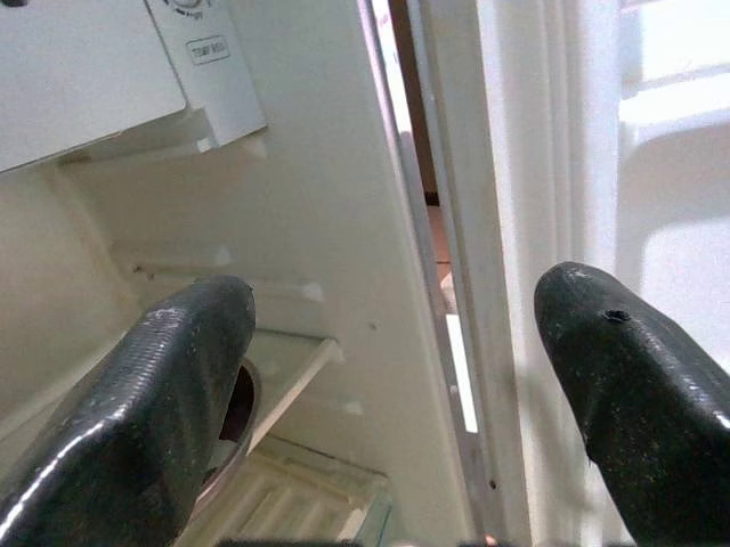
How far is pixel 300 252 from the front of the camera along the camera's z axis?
0.337 m

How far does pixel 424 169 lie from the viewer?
266 millimetres

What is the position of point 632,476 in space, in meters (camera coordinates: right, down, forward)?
(0.040, 0.031, 0.069)

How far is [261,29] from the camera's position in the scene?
0.826 feet

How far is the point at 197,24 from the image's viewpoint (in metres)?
0.260

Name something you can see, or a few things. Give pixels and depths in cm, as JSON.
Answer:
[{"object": "fridge wall", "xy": [297, 228], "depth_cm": 32.5}]

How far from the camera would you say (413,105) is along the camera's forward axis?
0.815 ft

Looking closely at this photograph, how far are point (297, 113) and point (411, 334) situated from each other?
0.170 meters

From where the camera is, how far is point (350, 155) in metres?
0.276

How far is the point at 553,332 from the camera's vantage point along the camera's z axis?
0.092 meters

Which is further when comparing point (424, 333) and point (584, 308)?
point (424, 333)

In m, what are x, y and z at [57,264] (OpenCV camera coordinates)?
(-0.308, -0.008, 0.459)

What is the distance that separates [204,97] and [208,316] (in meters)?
0.232

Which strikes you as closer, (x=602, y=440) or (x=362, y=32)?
(x=602, y=440)

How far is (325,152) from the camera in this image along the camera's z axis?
280mm

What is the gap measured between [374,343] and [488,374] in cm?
9.8

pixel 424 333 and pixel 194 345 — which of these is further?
pixel 424 333
